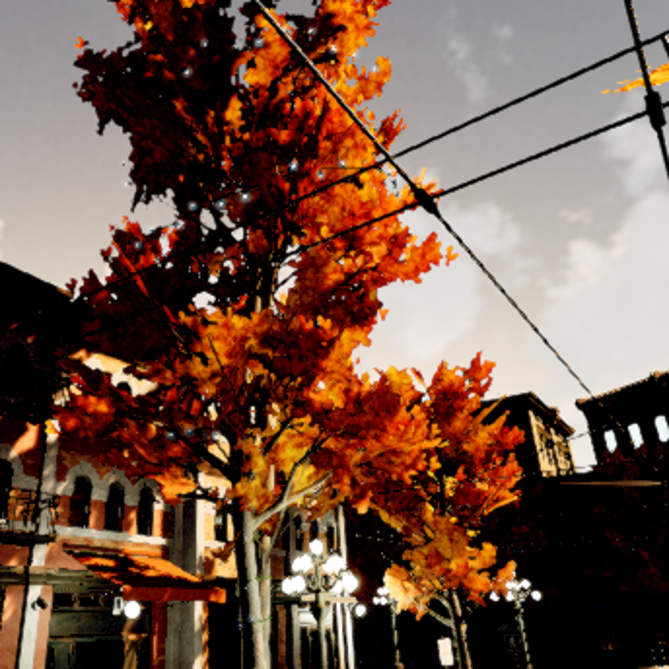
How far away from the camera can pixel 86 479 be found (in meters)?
13.5

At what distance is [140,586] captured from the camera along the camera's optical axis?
11.6m

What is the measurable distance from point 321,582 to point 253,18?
11.0 m

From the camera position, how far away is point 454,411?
63.8 ft

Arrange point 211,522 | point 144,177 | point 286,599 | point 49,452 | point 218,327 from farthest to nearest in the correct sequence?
point 211,522
point 286,599
point 144,177
point 49,452
point 218,327

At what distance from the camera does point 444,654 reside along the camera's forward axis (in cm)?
1347

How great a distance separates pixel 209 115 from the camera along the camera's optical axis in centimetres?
1101

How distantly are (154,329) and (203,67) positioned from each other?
5380 millimetres

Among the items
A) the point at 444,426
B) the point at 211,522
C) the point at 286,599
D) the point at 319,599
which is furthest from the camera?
the point at 444,426

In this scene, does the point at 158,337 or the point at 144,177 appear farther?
the point at 144,177

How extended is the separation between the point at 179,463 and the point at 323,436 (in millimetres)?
3406

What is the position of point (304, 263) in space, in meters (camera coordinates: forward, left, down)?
(9.46, 0.52, -1.09)

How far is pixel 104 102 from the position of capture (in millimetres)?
12012

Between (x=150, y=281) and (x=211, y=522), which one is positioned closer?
(x=150, y=281)

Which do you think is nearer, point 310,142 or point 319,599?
point 310,142

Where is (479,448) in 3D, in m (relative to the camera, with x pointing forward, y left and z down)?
(19.66, -4.17, 3.41)

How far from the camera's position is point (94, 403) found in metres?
9.21

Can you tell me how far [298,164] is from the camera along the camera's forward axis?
10280mm

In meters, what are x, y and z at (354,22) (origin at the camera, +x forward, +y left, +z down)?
(13.88, -0.34, -6.89)

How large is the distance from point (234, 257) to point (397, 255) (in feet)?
9.45

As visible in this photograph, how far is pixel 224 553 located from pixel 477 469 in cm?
1107

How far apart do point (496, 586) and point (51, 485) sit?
12.7 m

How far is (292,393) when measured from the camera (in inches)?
380
